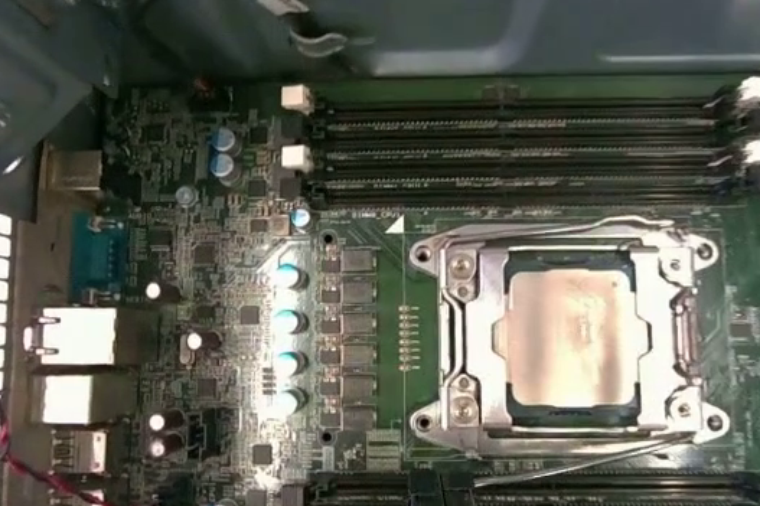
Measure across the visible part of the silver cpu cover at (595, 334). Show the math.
True size ≈ 8.2 cm
Edge pixels: (440, 344), (695, 329)
Apparent size = √((695 - 440)² + (344 - 329)²) = 255 px
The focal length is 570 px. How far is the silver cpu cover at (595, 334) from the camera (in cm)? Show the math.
Distance from the camera = focal length × true size / apparent size = 570 × 8.2 / 255 = 18.3 cm
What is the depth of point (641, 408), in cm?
18.0
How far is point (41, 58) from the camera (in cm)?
13.5
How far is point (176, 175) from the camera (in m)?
0.200
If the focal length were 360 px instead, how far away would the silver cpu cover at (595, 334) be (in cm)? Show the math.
Distance from the camera = focal length × true size / apparent size = 360 × 8.2 / 255 = 11.6 cm
